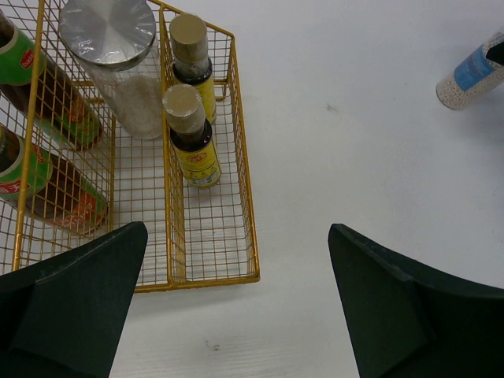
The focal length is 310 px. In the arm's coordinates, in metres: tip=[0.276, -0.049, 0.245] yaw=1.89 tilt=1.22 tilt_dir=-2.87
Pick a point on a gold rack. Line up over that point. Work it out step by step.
Gold rack: pixel (213, 237)
Spot straight below the gripper: (217, 271)
Error right in the picture: about -0.005 m
Error up in the picture: about 0.041 m
Picture right, in the arm's axes = (cos(yaw), sin(yaw)) = (cos(1.89), sin(1.89)) = (-0.314, 0.949)
Picture up, in the arm's axes = (-sin(yaw), cos(yaw)) = (-0.949, -0.314)
Move = error right * picture right + error up * picture up = -0.005 * (-0.314, 0.949) + 0.041 * (-0.949, -0.314) = (-0.037, -0.018) m
New position = tip + move = (0.276, -0.049) + (-0.037, -0.018) = (0.239, -0.067) m
Distance to move = sqrt((-0.037)^2 + (-0.018)^2) = 0.041 m
Lined up before the move (within 0.02 m)? 0.041 >= 0.02, so no
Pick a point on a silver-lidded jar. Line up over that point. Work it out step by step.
Silver-lidded jar: pixel (111, 35)
Spot straight below the gripper: (217, 271)
Error right in the picture: about -0.092 m
Error up in the picture: about 0.151 m
Picture right, in the arm's axes = (cos(yaw), sin(yaw)) = (cos(1.89), sin(1.89)) = (-0.314, 0.949)
Picture up, in the arm's axes = (-sin(yaw), cos(yaw)) = (-0.949, -0.314)
Move = error right * picture right + error up * picture up = -0.092 * (-0.314, 0.949) + 0.151 * (-0.949, -0.314) = (-0.114, -0.135) m
New position = tip + move = (0.276, -0.049) + (-0.114, -0.135) = (0.162, -0.184) m
Distance to move = sqrt((-0.114)^2 + (-0.135)^2) = 0.177 m
Lined up before the move (within 0.02 m)? 0.177 >= 0.02, so no
